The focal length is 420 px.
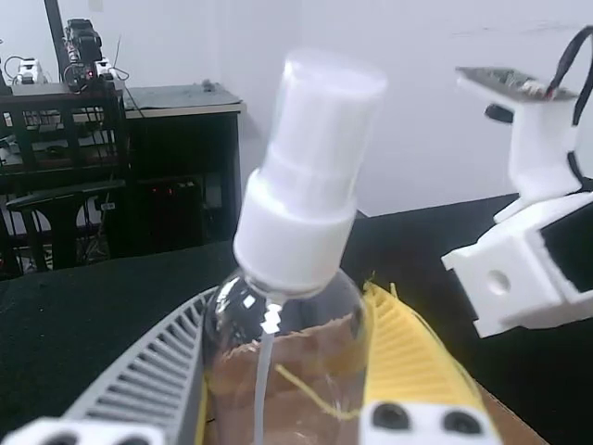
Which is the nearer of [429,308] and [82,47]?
[429,308]

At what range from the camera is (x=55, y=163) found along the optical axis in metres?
1.038

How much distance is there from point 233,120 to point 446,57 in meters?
0.821

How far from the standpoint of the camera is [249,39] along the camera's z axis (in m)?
1.700

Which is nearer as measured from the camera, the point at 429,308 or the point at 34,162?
the point at 429,308

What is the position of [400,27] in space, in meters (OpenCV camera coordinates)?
(0.318, -0.532, 1.176)

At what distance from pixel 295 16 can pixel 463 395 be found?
1816 mm

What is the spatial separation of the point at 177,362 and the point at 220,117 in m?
1.568

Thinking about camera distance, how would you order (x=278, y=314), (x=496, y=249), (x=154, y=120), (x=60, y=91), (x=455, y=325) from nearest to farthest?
(x=278, y=314) → (x=496, y=249) → (x=455, y=325) → (x=60, y=91) → (x=154, y=120)

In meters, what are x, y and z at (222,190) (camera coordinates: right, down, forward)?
(-0.281, -0.121, 1.841)

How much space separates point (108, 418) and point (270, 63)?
1.795m

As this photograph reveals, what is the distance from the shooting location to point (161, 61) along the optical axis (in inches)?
66.23

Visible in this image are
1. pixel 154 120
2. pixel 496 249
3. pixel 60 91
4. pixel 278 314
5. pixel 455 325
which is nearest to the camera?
pixel 278 314

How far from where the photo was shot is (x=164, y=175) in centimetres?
160.4

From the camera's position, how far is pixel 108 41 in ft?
5.320

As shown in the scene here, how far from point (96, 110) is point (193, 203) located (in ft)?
1.924

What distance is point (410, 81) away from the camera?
3.838 ft

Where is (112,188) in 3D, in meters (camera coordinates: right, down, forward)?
(-0.385, -0.065, 0.931)

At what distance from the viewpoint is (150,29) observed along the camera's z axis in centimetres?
163.8

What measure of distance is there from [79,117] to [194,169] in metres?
0.608

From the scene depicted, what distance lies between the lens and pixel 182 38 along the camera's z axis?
1.670m

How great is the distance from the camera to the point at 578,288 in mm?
153

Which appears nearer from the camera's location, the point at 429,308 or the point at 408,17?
the point at 429,308
